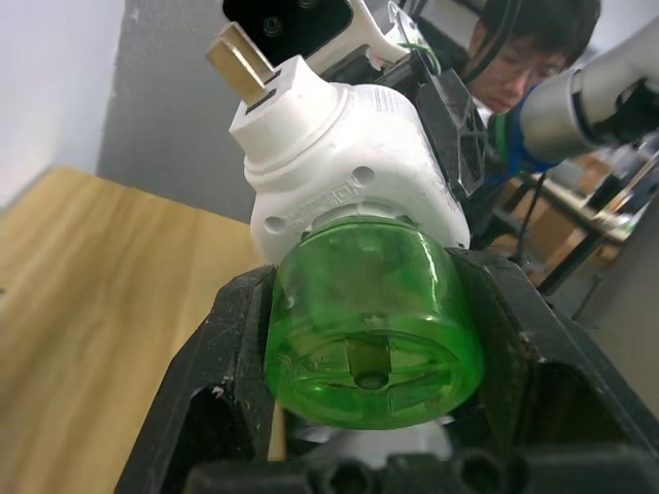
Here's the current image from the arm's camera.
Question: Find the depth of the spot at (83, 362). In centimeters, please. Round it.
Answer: Roughly 32 centimeters.

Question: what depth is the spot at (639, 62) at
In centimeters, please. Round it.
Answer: About 25 centimeters from the camera.

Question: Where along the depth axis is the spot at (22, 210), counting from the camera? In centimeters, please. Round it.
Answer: Close to 41 centimeters.

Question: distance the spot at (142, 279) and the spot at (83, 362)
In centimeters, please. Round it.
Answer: Close to 11 centimeters.

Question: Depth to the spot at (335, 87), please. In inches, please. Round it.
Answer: Somewhere near 4 inches.

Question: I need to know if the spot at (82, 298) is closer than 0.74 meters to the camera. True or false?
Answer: True.

